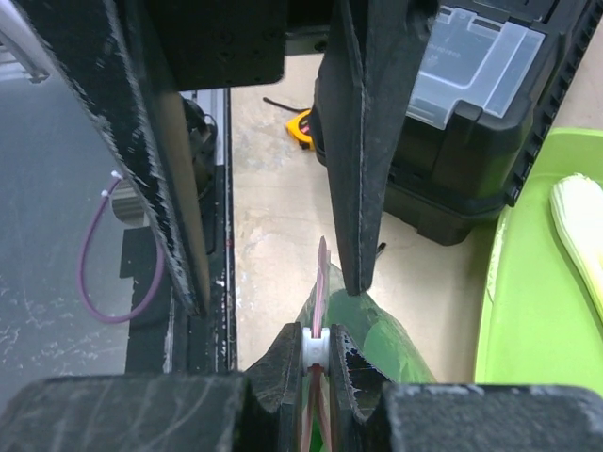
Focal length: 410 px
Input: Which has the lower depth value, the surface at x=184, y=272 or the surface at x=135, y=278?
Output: The surface at x=184, y=272
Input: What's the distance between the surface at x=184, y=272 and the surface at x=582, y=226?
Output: Roughly 46.0 centimetres
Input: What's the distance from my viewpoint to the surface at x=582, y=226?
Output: Roughly 42.5 centimetres
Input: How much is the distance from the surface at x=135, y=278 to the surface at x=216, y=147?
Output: Roughly 20.6 centimetres
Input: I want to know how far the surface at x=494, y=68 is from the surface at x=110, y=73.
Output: Roughly 31.8 centimetres
